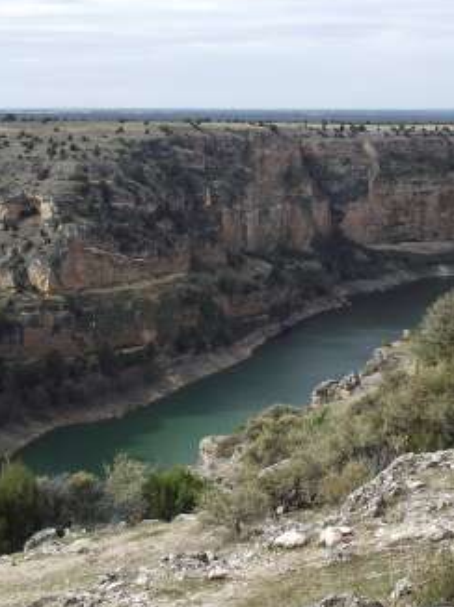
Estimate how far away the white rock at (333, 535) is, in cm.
775.2
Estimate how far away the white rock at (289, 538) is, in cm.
787.1
